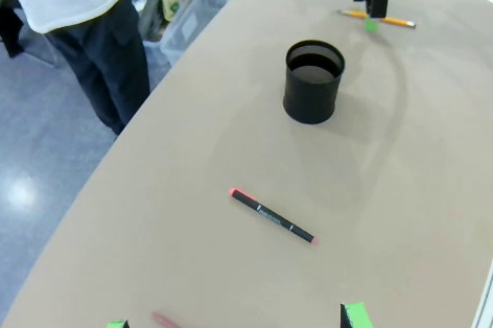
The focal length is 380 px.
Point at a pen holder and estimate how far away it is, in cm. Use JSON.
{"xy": [314, 63], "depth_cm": 51.7}
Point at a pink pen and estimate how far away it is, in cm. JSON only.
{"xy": [163, 321], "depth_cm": 48.0}
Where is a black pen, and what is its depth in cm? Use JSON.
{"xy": [235, 192], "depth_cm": 52.6}
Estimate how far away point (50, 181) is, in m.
1.691
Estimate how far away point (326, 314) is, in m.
0.468
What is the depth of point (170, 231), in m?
0.526
